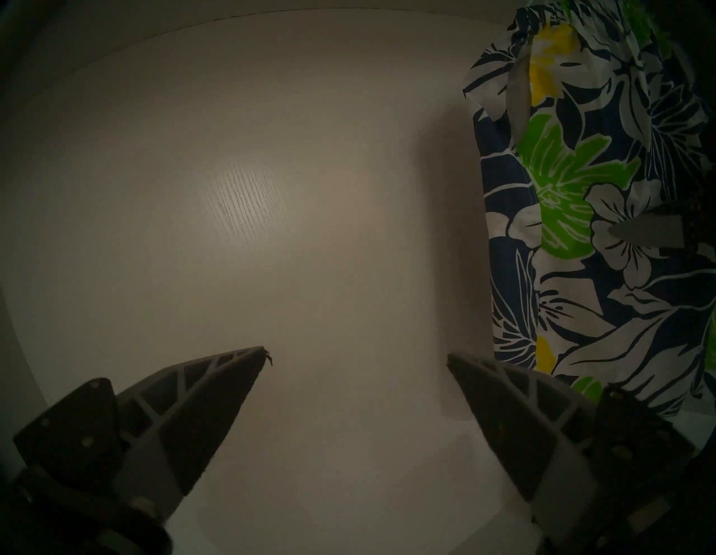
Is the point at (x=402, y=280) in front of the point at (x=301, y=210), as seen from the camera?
no

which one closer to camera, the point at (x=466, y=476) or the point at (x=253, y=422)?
the point at (x=253, y=422)

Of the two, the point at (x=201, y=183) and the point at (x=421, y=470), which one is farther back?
the point at (x=421, y=470)

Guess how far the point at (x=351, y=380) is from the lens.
about 0.339 meters

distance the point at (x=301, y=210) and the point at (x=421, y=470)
about 0.416 meters

